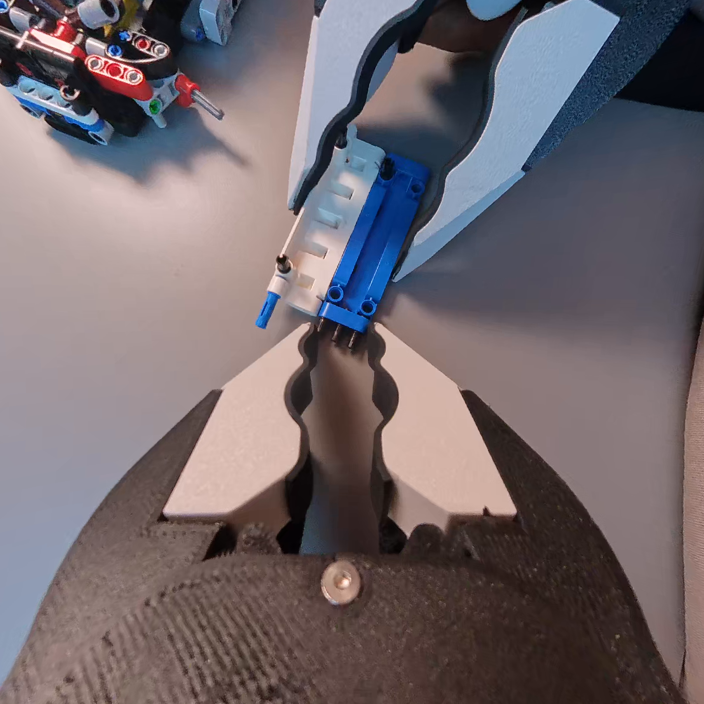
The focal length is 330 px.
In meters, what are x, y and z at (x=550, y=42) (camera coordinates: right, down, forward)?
(0.059, -0.092, 0.101)

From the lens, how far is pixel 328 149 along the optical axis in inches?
5.26

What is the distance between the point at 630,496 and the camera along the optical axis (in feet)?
0.530

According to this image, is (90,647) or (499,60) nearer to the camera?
(90,647)

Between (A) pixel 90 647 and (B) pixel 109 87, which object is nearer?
(A) pixel 90 647

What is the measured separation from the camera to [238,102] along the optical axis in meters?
0.167

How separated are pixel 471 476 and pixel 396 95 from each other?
0.192 m

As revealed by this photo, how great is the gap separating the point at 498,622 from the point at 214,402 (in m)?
0.075

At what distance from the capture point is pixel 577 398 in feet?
0.542

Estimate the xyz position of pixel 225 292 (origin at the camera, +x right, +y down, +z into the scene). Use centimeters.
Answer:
(-6.0, -2.8, 15.5)

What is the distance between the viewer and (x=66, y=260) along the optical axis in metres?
0.149

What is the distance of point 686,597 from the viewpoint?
15.1cm

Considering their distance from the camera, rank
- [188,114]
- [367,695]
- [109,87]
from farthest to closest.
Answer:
[188,114], [109,87], [367,695]

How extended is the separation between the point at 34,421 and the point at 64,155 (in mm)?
124

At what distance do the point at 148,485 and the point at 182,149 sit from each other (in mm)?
163

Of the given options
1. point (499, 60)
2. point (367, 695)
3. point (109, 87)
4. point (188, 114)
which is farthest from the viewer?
point (188, 114)

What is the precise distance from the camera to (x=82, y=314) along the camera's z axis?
0.147 m

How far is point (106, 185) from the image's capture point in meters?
0.155

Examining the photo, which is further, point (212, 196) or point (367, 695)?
point (212, 196)

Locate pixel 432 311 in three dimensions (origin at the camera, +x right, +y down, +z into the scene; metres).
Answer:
(0.039, -0.020, 0.164)

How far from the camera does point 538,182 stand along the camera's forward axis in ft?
0.583

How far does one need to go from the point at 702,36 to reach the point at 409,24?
17.3 cm

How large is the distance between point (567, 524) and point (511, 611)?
0.024 m
